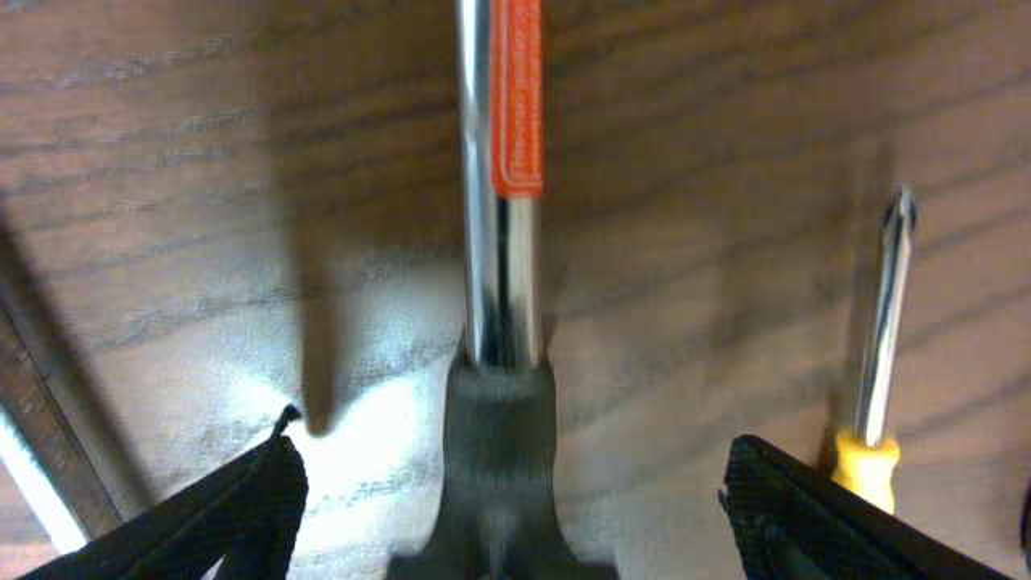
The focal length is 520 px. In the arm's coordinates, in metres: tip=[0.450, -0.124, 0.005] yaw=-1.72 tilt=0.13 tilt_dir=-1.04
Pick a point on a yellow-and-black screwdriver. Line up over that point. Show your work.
Yellow-and-black screwdriver: at (867, 448)
Going straight down, the gripper lands at: (503, 434)
Gap right in the picture ≈ 0.071 m
Gap up in the picture ≈ 0.001 m
Picture right, in the arm's axes = (cos(yaw), sin(yaw)) = (cos(-1.72), sin(-1.72)) = (-0.149, -0.989)
Picture up, in the arm's axes = (-sin(yaw), cos(yaw)) = (0.989, -0.149)
Move = gap right * picture right + gap up * picture up = 0.071 * (-0.149, -0.989) + 0.001 * (0.989, -0.149) = (-0.010, -0.070) m
Target = tip + move = (0.450, -0.124) + (-0.010, -0.070) = (0.440, -0.194) m
Length of the move = sqrt((-0.010)^2 + (-0.070)^2) = 0.071 m
Lined up before the move (within 0.02 m)? 0.071 >= 0.02, so no
